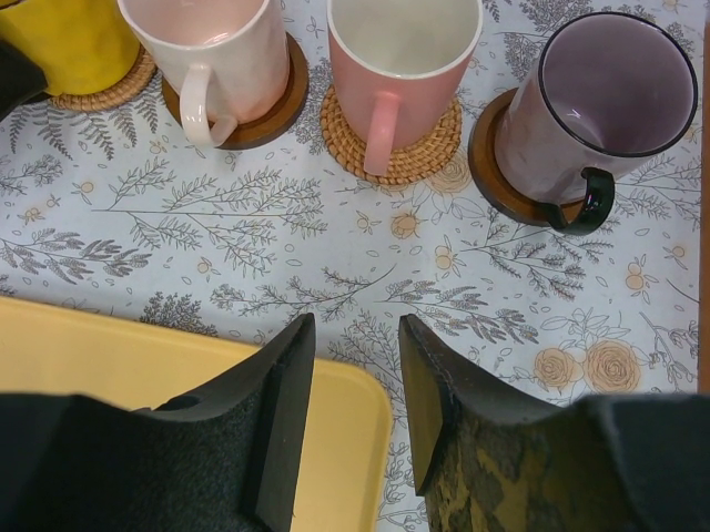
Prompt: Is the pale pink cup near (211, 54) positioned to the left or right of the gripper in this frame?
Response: left

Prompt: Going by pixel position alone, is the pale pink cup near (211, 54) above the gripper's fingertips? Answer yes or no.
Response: Yes

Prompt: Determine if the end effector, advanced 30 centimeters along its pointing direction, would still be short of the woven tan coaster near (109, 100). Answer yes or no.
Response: No

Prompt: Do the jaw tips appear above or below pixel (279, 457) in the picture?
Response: Above

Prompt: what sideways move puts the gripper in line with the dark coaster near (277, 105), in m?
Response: left by 0.059

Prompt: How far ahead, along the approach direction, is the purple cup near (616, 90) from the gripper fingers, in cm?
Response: 18.6

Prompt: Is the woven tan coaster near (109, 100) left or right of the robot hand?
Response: left

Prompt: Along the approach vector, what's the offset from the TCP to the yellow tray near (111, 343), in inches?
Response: 2.6

